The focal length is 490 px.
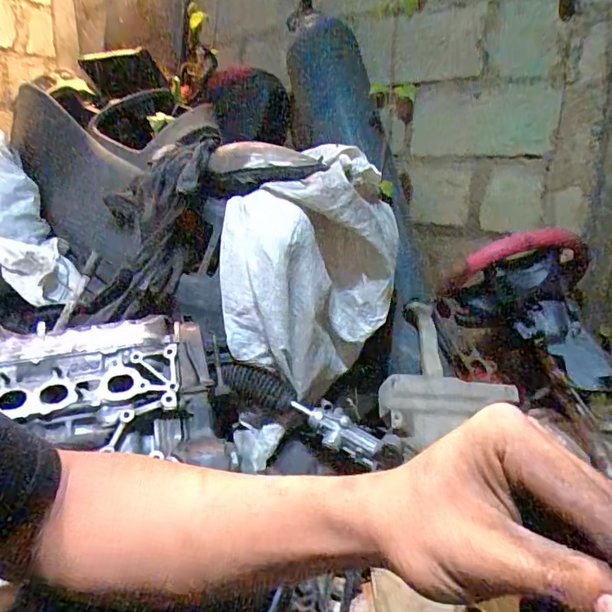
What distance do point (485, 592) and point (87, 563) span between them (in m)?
0.228

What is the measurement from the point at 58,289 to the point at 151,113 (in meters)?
0.539

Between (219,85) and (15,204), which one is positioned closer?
(219,85)

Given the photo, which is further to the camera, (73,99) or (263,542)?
(73,99)

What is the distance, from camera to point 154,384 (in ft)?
2.590

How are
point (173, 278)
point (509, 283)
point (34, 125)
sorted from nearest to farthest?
point (509, 283) < point (173, 278) < point (34, 125)

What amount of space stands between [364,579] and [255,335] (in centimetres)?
47.5

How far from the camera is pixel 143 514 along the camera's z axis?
0.295 meters

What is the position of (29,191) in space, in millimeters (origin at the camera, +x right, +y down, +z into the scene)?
(-751, -312, 1342)

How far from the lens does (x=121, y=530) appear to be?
0.967 feet

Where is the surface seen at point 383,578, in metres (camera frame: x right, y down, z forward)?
(0.128, 0.448, 0.813)

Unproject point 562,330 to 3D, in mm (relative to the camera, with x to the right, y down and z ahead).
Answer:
(548, 53, 1054)

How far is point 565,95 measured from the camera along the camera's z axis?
0.959 meters

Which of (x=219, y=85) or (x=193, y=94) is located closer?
(x=219, y=85)

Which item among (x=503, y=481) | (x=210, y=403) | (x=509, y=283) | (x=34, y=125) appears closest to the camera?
(x=503, y=481)

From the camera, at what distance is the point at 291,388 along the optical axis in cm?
102.4

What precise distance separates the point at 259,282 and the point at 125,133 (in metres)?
0.793

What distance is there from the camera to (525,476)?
0.608ft

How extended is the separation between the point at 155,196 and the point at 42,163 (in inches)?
17.35

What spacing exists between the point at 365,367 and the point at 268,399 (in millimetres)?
231

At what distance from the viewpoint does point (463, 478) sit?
7.87 inches

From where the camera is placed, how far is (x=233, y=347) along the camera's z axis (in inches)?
39.74

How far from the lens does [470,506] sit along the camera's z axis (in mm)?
194
